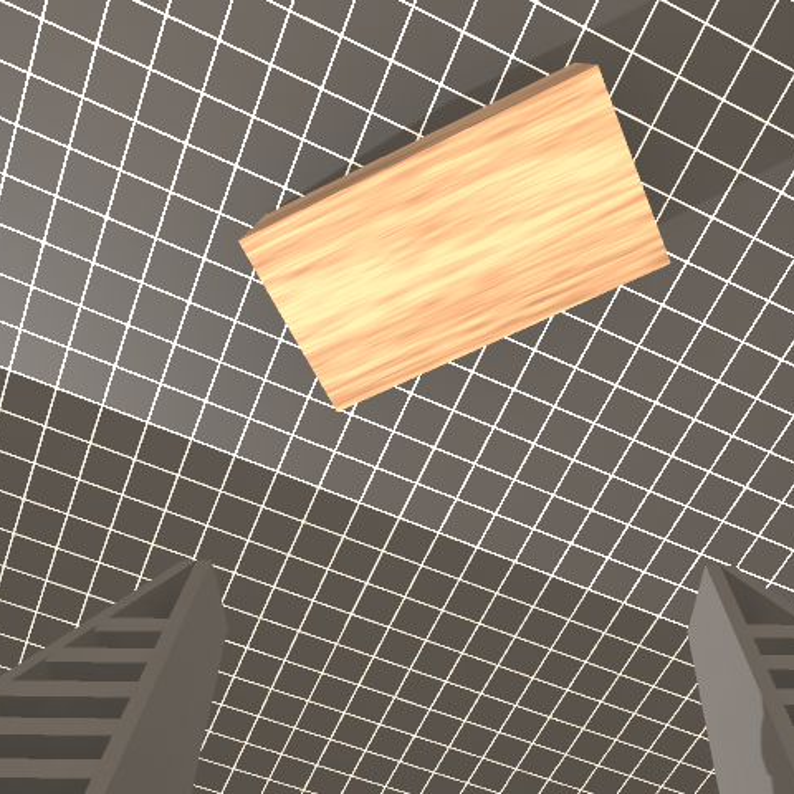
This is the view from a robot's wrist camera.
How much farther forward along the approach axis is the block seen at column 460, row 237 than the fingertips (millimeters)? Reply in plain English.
The remaining forward travel before the fingers are even with the block seen at column 460, row 237 is 69 millimeters.
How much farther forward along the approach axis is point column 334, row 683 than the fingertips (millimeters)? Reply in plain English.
The remaining forward travel before the fingers are even with point column 334, row 683 is 64 millimeters.
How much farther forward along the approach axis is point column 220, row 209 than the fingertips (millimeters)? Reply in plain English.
The remaining forward travel before the fingers are even with point column 220, row 209 is 92 millimeters.
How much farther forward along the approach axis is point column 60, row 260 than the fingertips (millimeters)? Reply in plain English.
The remaining forward travel before the fingers are even with point column 60, row 260 is 88 millimeters.
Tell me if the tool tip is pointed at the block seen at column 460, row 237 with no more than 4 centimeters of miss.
Yep.
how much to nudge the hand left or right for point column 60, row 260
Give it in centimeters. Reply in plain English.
The lateral shift required before the jaws line up with point column 60, row 260 is 8.5 centimeters to the left.
